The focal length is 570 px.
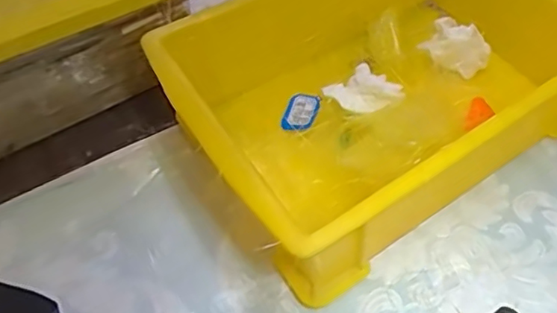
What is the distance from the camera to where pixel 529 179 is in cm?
34.4

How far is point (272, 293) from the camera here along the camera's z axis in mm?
326

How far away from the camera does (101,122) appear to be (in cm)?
42.0

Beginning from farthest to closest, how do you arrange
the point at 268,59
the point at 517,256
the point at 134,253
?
the point at 268,59, the point at 134,253, the point at 517,256

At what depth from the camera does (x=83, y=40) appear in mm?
369

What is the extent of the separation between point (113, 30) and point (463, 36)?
0.229 m

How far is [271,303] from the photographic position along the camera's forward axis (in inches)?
12.71

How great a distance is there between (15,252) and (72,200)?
4.0cm

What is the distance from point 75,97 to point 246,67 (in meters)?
0.110

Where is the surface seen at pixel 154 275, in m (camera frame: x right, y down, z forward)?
(-0.066, 0.064, 0.344)

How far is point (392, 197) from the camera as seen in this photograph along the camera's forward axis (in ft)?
0.885

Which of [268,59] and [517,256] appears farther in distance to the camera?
[268,59]

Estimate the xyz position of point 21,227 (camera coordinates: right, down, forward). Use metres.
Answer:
(-0.145, 0.039, 0.370)

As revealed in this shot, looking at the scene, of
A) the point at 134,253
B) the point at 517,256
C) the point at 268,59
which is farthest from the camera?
the point at 268,59

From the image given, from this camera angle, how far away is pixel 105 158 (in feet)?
1.300

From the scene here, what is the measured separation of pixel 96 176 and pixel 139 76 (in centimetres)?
7.5

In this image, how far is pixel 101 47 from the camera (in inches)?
15.03

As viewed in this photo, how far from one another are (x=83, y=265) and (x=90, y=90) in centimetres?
11.8

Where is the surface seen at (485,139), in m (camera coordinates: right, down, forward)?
(0.106, -0.008, 0.282)

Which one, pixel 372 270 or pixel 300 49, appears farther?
pixel 300 49

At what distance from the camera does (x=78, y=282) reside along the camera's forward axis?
1.130 feet

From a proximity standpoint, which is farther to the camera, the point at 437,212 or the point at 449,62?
the point at 449,62

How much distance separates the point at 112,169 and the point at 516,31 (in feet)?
0.929
